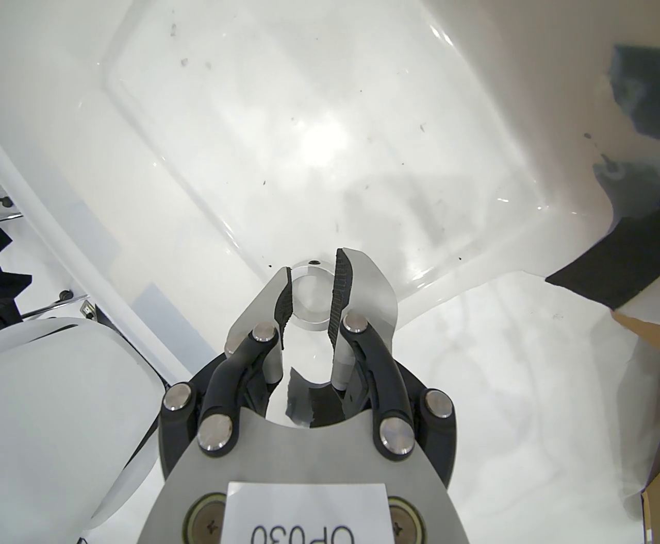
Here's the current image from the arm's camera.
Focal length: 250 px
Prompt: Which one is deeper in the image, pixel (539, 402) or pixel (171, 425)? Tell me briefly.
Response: pixel (539, 402)

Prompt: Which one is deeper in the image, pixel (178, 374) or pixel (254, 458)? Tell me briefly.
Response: pixel (178, 374)

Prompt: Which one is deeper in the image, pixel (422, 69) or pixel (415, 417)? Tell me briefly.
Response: pixel (422, 69)

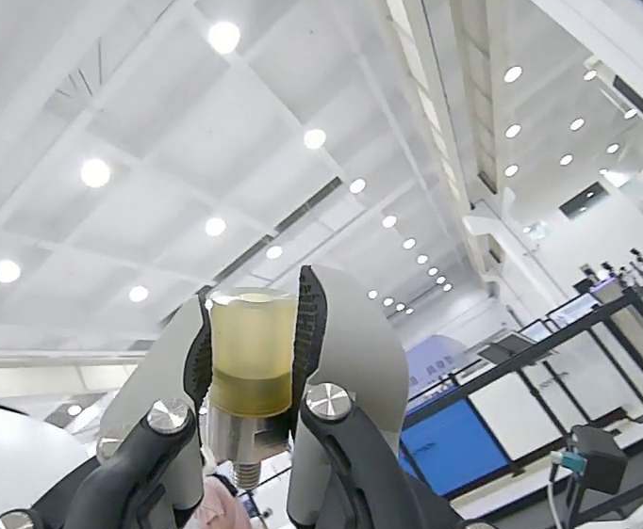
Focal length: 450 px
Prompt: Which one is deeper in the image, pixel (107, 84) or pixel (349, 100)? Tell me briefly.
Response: pixel (349, 100)

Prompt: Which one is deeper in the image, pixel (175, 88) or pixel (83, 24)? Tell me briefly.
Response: pixel (175, 88)

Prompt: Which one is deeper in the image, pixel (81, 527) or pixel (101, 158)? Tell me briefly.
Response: pixel (101, 158)

